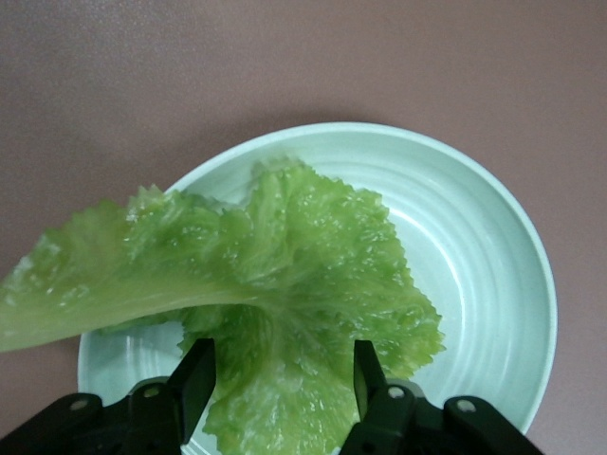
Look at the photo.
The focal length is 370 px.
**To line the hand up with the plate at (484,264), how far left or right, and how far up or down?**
The end effector points straight at the plate at (484,264) after shifting 9.2 cm right and 4.6 cm up.

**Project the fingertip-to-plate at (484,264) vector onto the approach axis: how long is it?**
Counting only the direction the gripper points, the plate at (484,264) is ahead of the jaw tips by 0.9 cm.

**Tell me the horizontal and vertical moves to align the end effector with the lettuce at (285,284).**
To point right at the lettuce at (285,284), I need to shift 0.2 cm right and 4.4 cm up.

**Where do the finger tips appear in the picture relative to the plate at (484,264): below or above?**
The finger tips appear below the plate at (484,264) in the picture.

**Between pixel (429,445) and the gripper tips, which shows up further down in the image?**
In the image, pixel (429,445) appears further down.

